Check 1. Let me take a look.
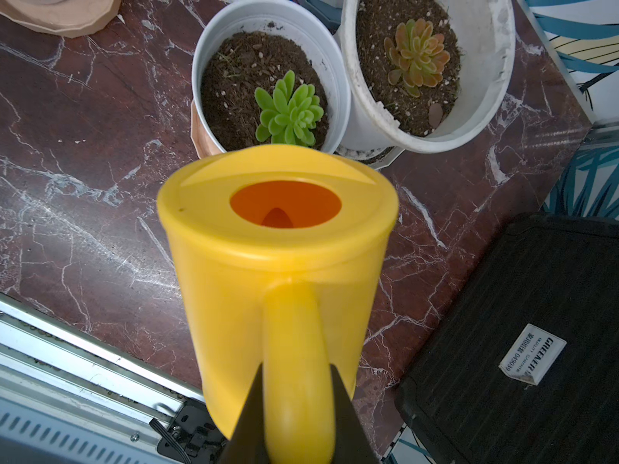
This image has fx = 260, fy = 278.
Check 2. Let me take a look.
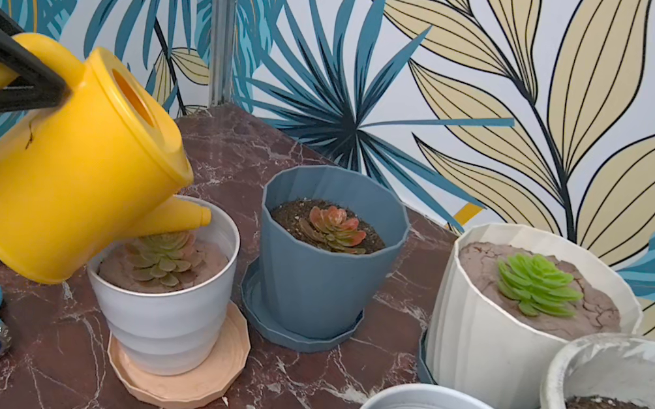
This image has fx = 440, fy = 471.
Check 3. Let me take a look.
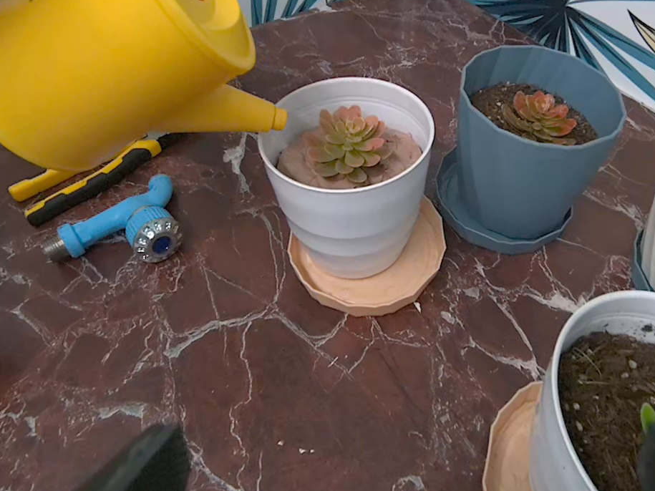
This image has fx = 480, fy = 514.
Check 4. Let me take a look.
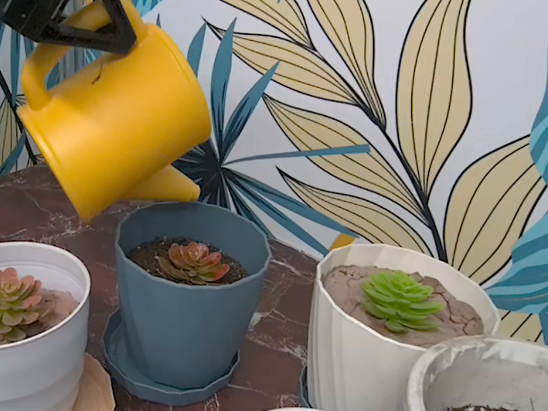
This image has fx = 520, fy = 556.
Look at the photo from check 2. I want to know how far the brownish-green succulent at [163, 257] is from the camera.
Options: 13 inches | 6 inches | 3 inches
13 inches
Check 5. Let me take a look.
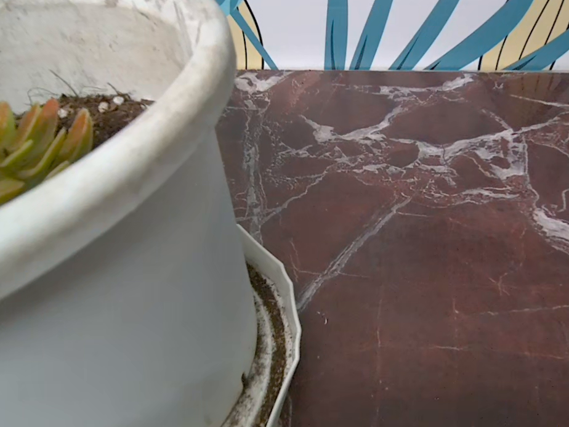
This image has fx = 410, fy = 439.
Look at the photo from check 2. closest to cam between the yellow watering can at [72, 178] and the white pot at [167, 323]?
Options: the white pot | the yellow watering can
the yellow watering can
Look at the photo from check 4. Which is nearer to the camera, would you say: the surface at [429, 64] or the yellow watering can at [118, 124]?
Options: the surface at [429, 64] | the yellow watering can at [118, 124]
the yellow watering can at [118, 124]
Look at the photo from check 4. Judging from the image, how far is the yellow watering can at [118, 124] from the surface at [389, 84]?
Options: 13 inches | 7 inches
13 inches
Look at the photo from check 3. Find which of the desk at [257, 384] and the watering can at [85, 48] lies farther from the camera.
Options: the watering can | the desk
the desk
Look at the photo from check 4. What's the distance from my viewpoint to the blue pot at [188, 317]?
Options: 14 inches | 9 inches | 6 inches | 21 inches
14 inches
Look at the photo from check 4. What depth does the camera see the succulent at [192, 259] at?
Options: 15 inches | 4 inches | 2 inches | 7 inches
15 inches
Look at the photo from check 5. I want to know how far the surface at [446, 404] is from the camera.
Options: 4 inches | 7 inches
7 inches
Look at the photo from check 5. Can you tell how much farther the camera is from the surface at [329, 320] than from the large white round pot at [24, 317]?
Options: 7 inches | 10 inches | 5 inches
5 inches
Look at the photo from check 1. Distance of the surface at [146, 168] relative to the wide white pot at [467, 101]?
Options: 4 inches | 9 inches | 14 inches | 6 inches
14 inches
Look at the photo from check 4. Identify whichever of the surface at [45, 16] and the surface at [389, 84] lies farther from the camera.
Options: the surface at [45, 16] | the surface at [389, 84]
the surface at [389, 84]
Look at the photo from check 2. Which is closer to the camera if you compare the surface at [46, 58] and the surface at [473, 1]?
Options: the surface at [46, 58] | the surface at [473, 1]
the surface at [46, 58]
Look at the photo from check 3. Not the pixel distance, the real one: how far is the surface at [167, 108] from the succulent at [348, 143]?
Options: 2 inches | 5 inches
5 inches
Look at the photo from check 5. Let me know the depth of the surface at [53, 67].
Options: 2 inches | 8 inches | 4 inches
8 inches
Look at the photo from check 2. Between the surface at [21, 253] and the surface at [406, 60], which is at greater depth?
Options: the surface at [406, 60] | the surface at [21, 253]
the surface at [406, 60]
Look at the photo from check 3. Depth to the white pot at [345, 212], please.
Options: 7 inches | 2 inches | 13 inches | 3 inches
13 inches
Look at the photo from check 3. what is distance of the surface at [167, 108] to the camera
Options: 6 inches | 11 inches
11 inches
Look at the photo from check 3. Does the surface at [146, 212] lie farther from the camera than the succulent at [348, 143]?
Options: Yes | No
Yes
